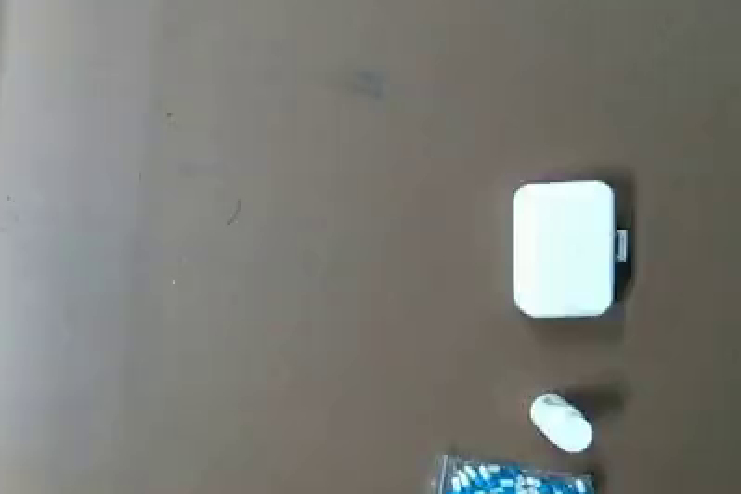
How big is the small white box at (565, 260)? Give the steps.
True span ≈ 10.7 cm
Edge pixels: (565, 182), (565, 316)
Apparent span = 316 − 182 = 134 px
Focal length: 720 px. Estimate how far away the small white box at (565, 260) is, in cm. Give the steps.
Depth = focal length × true span / apparent span = 720 × 10.7 / 134 = 57.5 cm
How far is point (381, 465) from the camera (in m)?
0.629
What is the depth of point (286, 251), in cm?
60.8
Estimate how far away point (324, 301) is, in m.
0.613
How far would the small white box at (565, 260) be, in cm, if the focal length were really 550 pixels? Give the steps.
Depth = focal length × true span / apparent span = 550 × 10.7 / 134 = 43.9 cm
